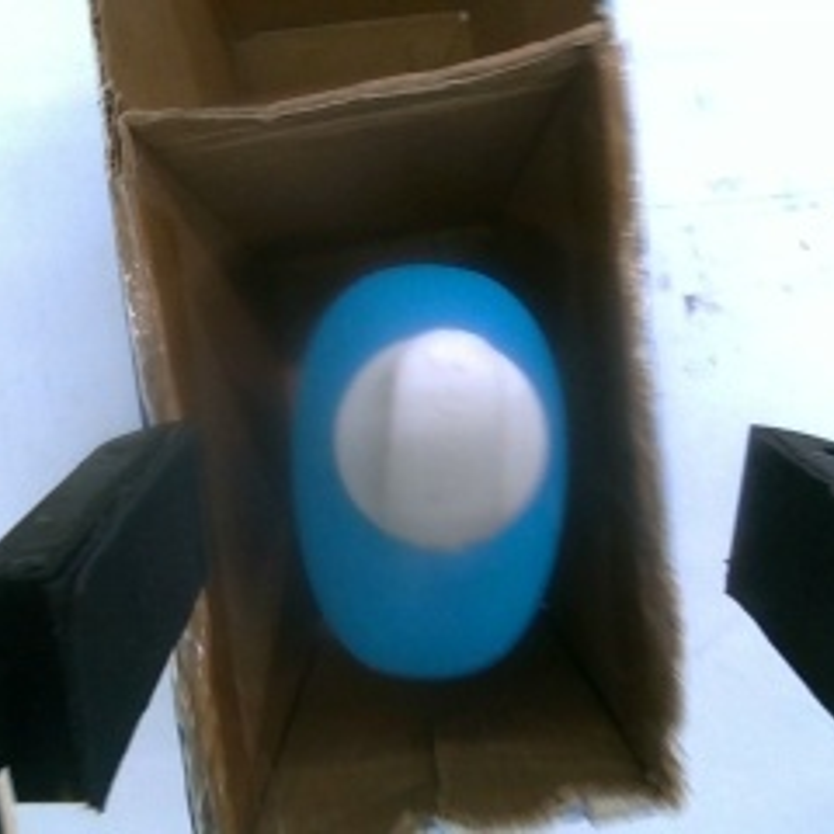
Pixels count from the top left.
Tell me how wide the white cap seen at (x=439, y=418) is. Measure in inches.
1.3
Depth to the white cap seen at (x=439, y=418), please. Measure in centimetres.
11.2
